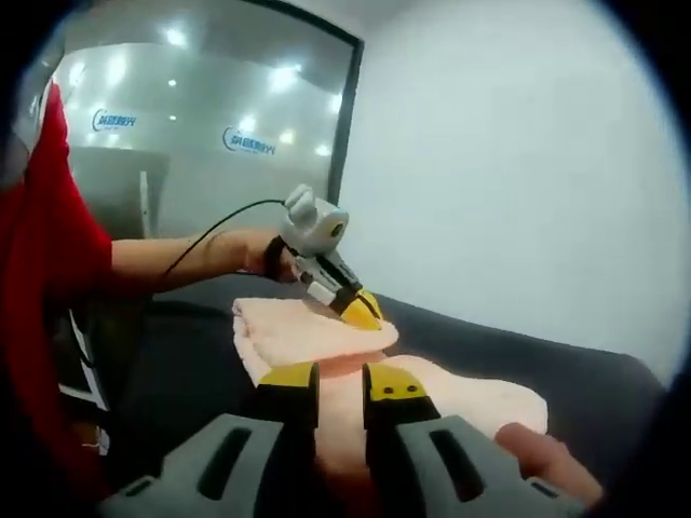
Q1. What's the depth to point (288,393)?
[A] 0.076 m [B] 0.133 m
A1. [A] 0.076 m

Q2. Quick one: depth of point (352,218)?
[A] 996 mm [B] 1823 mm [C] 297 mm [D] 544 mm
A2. [A] 996 mm

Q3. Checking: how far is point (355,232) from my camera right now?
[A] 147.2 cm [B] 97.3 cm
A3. [B] 97.3 cm

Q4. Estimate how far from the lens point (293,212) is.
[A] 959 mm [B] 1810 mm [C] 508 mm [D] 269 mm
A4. [D] 269 mm

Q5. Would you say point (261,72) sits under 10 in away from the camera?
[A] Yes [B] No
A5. [B] No

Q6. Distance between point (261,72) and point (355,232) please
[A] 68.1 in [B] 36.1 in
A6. [B] 36.1 in

